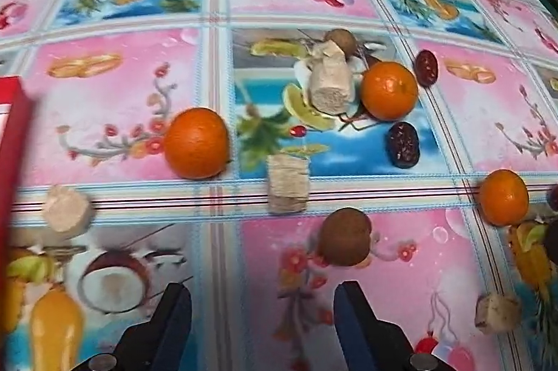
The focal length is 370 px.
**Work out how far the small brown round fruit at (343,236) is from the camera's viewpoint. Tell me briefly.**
Approximately 15.7 centimeters.

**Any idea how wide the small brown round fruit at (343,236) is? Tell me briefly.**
Something like 2.3 centimeters.

